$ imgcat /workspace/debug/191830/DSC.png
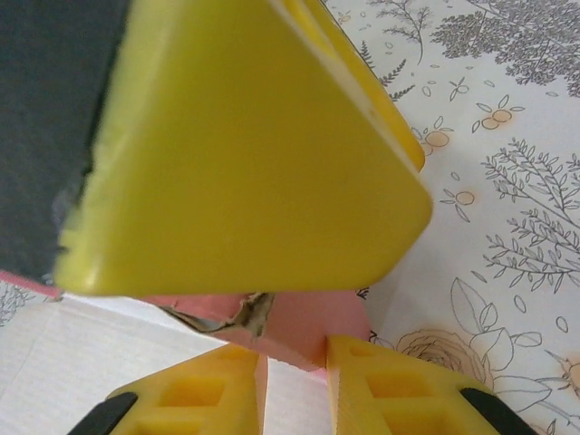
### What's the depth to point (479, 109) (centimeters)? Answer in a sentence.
The estimated depth of point (479, 109) from the camera is 20.7 cm.

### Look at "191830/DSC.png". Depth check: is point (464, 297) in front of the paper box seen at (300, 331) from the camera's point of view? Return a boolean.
False

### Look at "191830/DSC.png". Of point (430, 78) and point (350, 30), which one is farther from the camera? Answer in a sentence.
Of point (350, 30) and point (430, 78), the one with the larger depth is point (350, 30).

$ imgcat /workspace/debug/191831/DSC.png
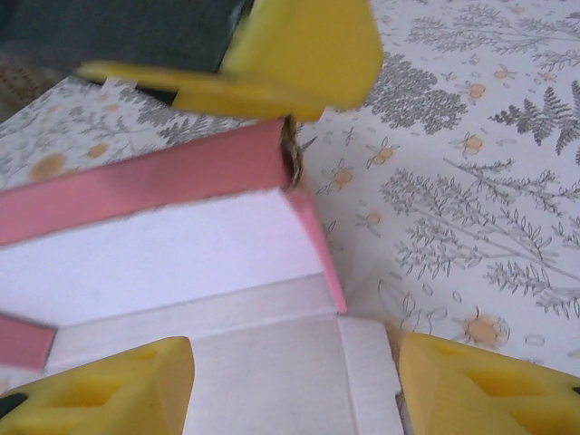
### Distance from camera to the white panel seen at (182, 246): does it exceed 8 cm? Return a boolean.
True

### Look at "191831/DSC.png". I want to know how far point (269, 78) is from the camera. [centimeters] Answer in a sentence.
The camera depth at point (269, 78) is 6.3 cm.

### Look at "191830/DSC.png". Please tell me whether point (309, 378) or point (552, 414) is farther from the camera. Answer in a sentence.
Out of point (309, 378) and point (552, 414), the one further from the camera is point (309, 378).

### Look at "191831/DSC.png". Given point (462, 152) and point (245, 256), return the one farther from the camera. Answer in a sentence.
In terms of distance to the camera, between point (462, 152) and point (245, 256) the larger belongs to point (462, 152).

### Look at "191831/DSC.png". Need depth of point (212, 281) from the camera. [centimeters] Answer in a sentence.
The z-distance from the camera to point (212, 281) is 21.0 cm.

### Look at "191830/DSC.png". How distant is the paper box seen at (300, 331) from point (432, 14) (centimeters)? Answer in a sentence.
distance from point (432, 14) to the paper box seen at (300, 331) is roughly 27.4 cm

